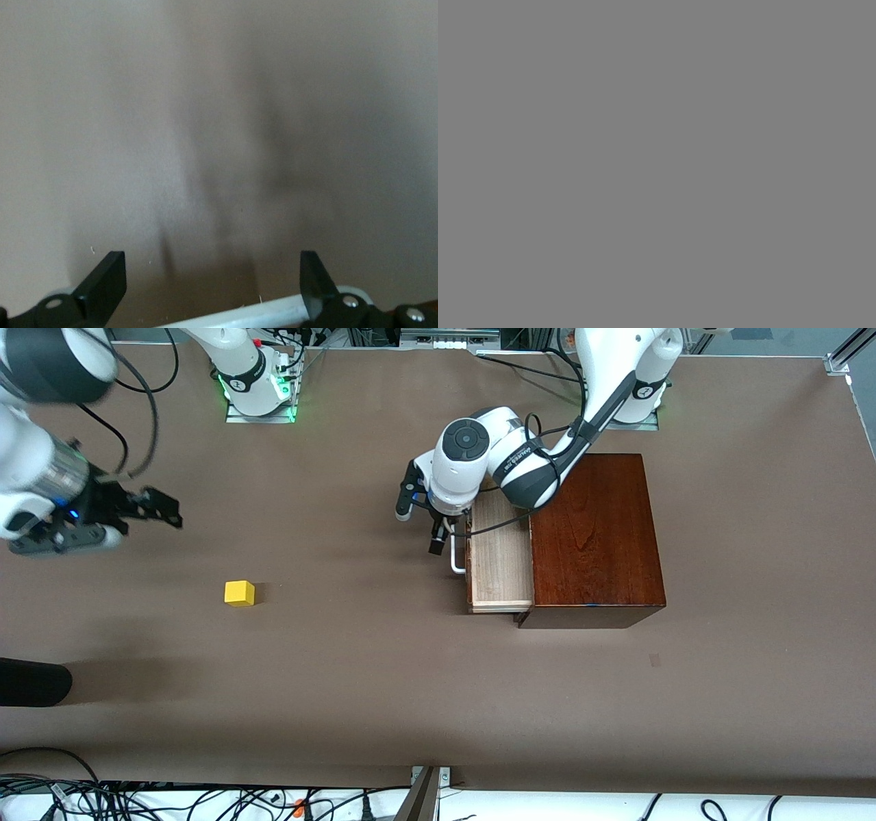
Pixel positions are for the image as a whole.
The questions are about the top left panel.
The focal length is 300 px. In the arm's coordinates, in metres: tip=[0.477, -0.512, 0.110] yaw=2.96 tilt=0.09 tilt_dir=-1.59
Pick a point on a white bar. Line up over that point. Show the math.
White bar: at (237, 314)
Going straight down, the gripper lands at: (223, 212)
Gap right in the image ≈ 0.012 m
Gap up in the image ≈ -0.037 m
Image right, in the arm's axes = (cos(yaw), sin(yaw)) = (cos(2.96), sin(2.96)) = (-0.984, 0.181)
Image up, in the arm's axes = (-sin(yaw), cos(yaw)) = (-0.181, -0.984)
Move = gap right × image right + gap up × image up = 0.012 × (-0.984, 0.181) + (-0.037) × (-0.181, -0.984) = (-0.005, 0.039) m
Target = tip + move = (0.477, -0.512) + (-0.005, 0.039) = (0.472, -0.473) m
Distance to move = √((-0.005)² + 0.039²) = 0.039 m
Lined up before moving (within 0.02 m)? 0.039 ≥ 0.02, so no
